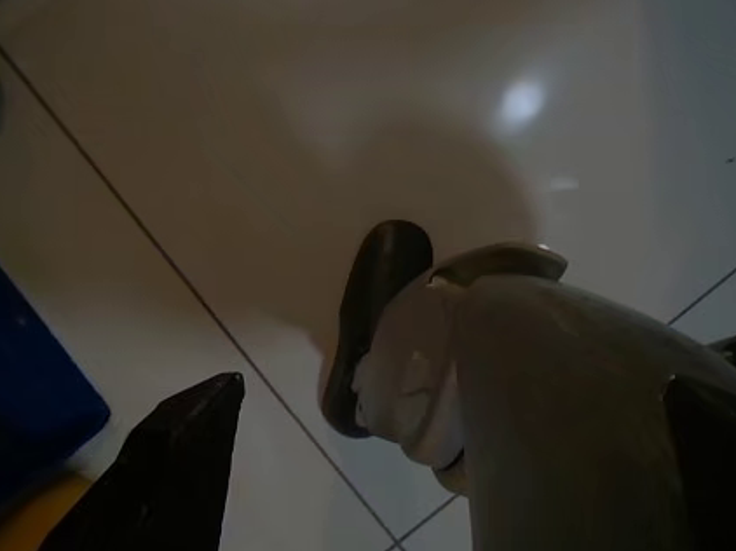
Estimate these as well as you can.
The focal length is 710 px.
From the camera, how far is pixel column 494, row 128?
659 millimetres
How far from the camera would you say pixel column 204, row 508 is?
93 millimetres
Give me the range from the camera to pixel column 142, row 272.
626 millimetres
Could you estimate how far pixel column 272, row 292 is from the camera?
643 millimetres
